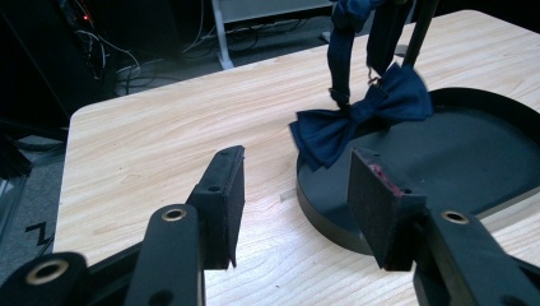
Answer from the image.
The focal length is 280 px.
Between the black oval tray at (483,153) and the point at (265,263), the distance is 28 cm.
Measured from the camera, the closer of the black oval tray at (483,153) and the point at (57,145) is the black oval tray at (483,153).
The point at (29,217) and the point at (57,145) are 34 cm apart.
Of the point at (29,217) and the point at (265,263), the one with the larger depth is the point at (29,217).
Measured from the camera, the farther of the point at (466,222) and the point at (167,147) is the point at (167,147).
The distance from the point at (187,156) to the point at (503,233) is 34 cm.
